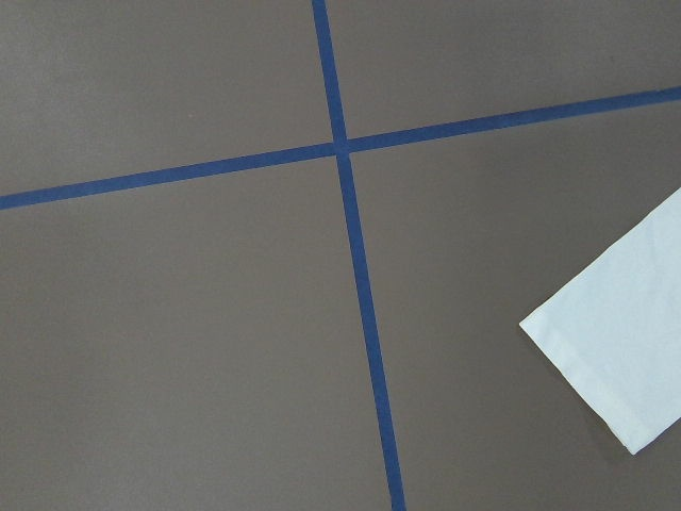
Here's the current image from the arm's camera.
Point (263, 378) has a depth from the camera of fourteen inches.
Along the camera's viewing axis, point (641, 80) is fourteen inches out.
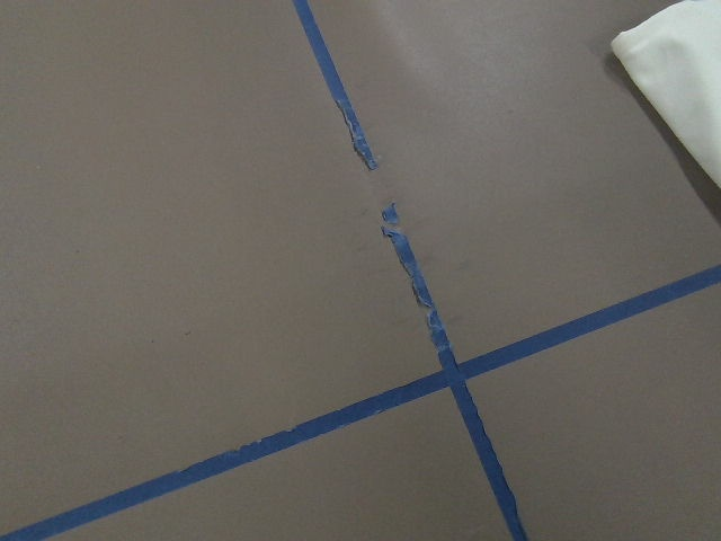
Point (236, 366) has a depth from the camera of twelve inches.
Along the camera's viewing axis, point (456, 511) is eleven inches out.
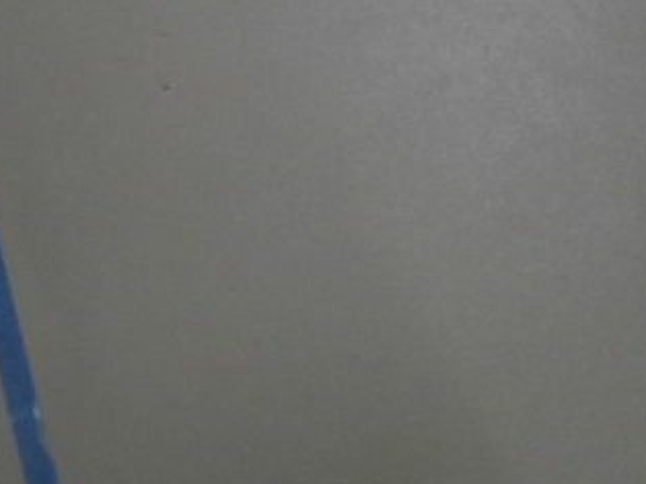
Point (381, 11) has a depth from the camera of thirteen inches.
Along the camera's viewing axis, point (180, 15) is thirteen inches out.
